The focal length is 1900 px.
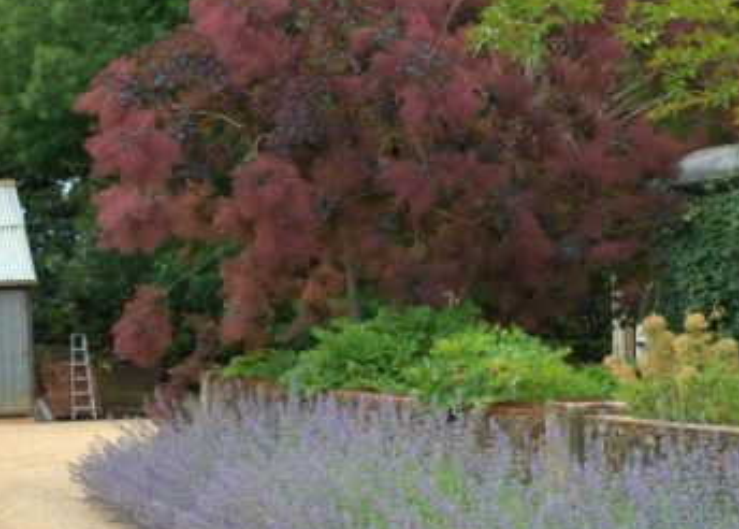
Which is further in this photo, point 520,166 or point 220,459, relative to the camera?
point 520,166

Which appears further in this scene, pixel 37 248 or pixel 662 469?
pixel 37 248

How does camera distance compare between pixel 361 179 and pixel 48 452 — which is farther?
pixel 48 452

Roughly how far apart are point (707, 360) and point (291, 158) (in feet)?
13.6

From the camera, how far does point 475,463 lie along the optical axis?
9765 millimetres

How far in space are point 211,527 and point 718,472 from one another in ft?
11.1

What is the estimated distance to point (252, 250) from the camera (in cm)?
1546

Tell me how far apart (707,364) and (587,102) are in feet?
16.5

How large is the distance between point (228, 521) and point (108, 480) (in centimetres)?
340

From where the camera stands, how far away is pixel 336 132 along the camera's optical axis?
599 inches

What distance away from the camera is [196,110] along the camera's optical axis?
15.8 meters

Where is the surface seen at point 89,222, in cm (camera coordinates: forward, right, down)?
(3009, -440, -66)

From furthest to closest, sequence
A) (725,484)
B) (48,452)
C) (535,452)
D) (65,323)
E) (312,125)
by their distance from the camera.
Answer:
(65,323), (48,452), (312,125), (535,452), (725,484)

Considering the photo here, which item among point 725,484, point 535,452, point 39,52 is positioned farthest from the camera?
point 39,52

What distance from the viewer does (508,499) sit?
8660 mm

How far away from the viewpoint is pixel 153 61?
52.3ft

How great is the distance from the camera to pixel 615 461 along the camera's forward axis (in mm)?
10045

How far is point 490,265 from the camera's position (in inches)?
638

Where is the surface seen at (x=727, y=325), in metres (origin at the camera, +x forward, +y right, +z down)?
(15.01, 2.84, 0.49)

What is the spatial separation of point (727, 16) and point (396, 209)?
5262mm

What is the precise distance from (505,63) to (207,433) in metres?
4.99

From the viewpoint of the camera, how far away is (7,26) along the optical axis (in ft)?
100

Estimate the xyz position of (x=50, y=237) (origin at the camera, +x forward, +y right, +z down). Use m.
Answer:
(33.95, -5.64, -0.48)
